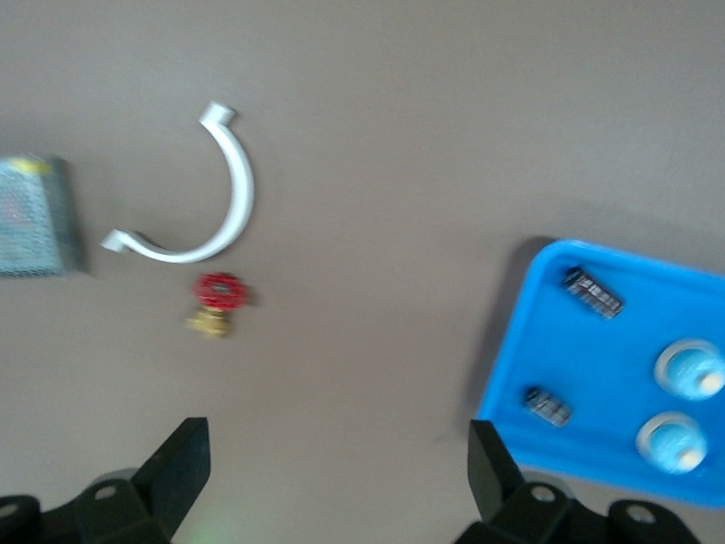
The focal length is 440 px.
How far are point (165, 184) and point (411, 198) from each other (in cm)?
26.7

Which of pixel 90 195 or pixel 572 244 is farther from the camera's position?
pixel 90 195

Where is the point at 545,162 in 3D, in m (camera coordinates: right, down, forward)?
(0.187, -0.119, 0.455)

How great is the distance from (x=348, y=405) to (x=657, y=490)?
0.384 m

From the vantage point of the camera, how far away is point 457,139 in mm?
453

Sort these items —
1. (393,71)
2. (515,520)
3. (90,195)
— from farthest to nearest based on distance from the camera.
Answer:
(90,195) > (393,71) > (515,520)

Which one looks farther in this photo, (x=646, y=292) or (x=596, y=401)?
(x=596, y=401)

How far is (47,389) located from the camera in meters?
0.551

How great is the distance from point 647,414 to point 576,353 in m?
0.123

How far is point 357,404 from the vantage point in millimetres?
537

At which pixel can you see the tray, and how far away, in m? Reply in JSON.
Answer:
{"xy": [599, 351], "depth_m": 0.504}

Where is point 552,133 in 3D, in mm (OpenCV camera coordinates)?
(191, -147, 447)

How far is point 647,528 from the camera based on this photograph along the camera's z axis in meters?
0.091

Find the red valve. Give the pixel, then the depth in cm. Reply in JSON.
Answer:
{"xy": [218, 297], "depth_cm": 46.9}

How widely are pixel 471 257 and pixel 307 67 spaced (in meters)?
0.262

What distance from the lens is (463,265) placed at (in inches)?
19.16

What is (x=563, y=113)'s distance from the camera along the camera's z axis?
442mm

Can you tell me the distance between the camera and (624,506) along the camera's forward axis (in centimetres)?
9.8

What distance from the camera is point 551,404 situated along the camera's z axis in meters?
0.500
